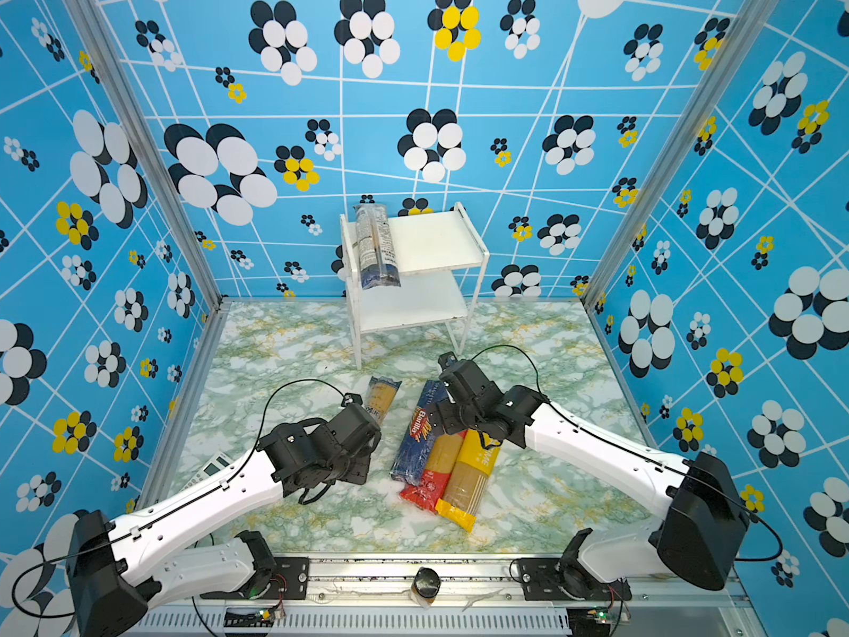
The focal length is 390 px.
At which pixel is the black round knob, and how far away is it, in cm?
(425, 582), 65.8 cm
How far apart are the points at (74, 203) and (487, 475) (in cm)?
97.1
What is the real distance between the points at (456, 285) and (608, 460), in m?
0.632
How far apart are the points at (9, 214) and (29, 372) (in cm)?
24.1
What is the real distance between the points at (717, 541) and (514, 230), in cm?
83.7
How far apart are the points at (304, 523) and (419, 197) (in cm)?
81.9
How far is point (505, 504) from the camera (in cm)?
84.3
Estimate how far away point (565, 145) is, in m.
0.900
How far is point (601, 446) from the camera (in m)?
0.491
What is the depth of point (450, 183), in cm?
97.6
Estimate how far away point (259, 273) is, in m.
1.195
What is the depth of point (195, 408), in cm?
99.8
